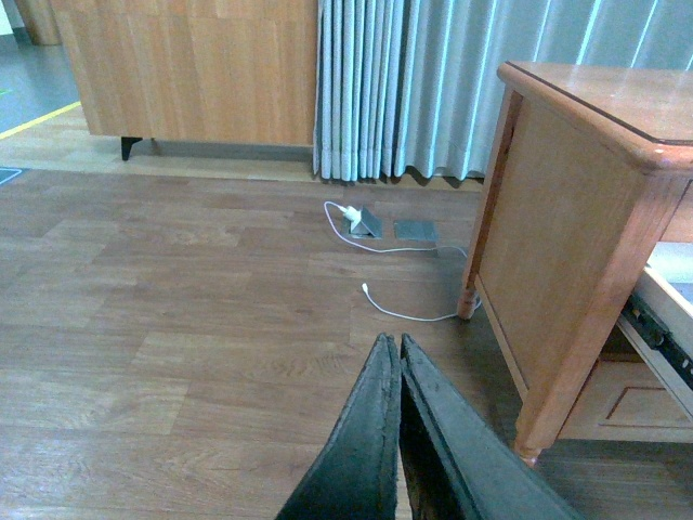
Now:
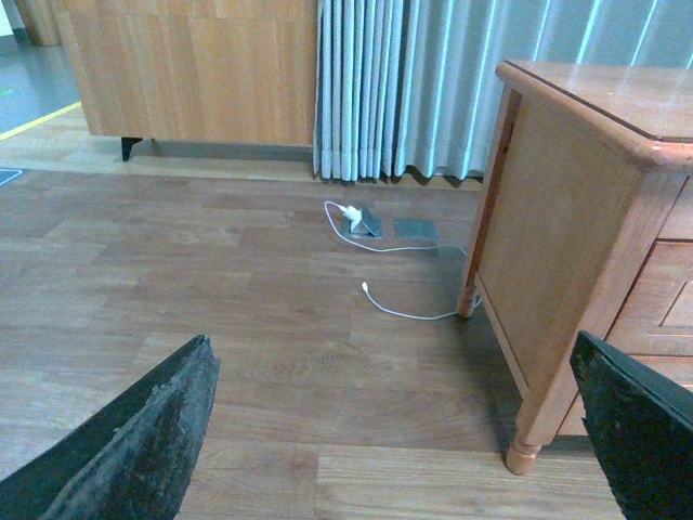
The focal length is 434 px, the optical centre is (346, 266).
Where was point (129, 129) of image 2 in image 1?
[128, 128]
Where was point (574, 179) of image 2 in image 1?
[575, 181]
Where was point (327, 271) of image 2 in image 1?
[327, 272]
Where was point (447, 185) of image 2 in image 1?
[447, 186]
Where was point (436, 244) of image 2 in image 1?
[436, 245]
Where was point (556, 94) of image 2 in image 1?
[557, 96]
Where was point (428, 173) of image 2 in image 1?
[428, 174]
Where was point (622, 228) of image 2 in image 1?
[623, 230]
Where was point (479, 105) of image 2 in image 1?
[479, 106]
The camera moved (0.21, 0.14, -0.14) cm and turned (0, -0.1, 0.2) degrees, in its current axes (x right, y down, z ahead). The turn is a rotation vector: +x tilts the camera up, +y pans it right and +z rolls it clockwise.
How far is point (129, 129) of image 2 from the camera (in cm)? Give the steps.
Same point in image 1: (128, 128)
Lens distortion: small
Without the rotation = (128, 128) rotated by (0, 0.1, -0.2) degrees = (128, 129)
Parallax in x = 128 - 129 = -1 px, too small to triangulate
Depth by eye ≈ 161.5 cm
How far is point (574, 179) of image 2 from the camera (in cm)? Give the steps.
Same point in image 1: (575, 181)
Lens distortion: small
Without the rotation = (575, 181) rotated by (0, 0.1, -0.2) degrees = (576, 180)
Parallax in x = 576 - 574 = 2 px, too small to triangulate
Depth by eye ≈ 48.7 cm
